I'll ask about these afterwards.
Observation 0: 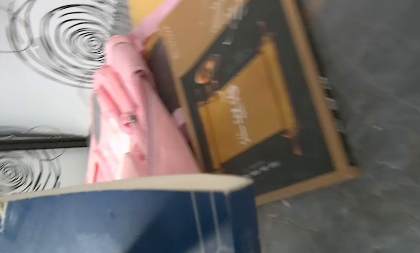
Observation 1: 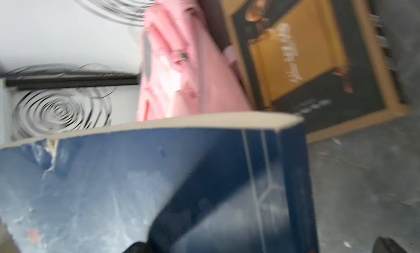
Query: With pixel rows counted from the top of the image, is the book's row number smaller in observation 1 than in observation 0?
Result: yes
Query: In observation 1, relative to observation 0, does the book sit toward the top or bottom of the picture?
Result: top
